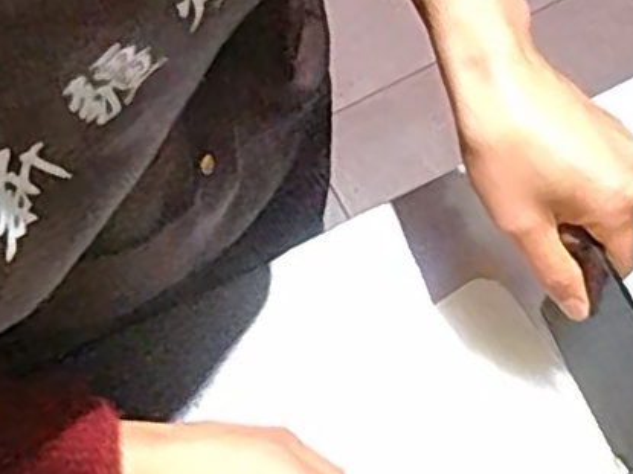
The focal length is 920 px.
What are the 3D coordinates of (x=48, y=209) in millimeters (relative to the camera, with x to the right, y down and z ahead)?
(-85, -9, 298)

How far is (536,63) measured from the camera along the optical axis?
1.328ft

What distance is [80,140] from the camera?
290 millimetres

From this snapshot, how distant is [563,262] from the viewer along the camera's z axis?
1.385ft

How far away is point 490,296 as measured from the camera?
1.796ft

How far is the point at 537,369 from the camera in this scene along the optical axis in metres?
0.527

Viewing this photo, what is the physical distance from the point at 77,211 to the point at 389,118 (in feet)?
4.263

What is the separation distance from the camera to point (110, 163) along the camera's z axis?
1.021 feet

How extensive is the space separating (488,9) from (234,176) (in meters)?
0.142

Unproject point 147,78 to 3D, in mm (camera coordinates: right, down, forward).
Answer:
(-53, -49, 291)

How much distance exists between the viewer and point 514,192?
0.402 metres

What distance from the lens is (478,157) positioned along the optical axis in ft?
1.334

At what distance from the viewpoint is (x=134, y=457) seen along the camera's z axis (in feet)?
1.440

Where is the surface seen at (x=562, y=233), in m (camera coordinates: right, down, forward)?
(0.113, -0.001, 0.420)
